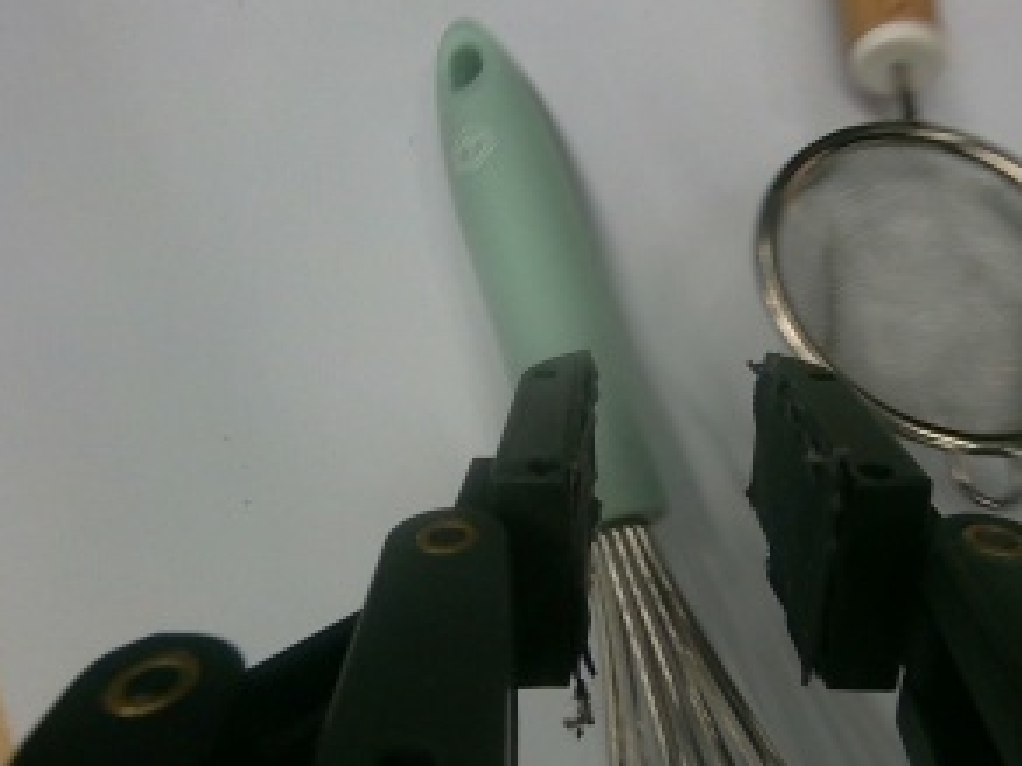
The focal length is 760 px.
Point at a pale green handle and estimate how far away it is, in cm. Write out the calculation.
Position in the image: (512, 176)
Edges: (484, 293), (596, 255)
Size in pixels = √((596 − 484)² + (293 − 255)²) = 118 px
Real size ≈ 2.5 cm
Depth = focal length × real size ÷ size in pixels = 760 × 2.5 ÷ 118 = 16.1 cm
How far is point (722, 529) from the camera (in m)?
0.15
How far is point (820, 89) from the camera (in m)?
0.18
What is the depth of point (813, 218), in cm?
17.3
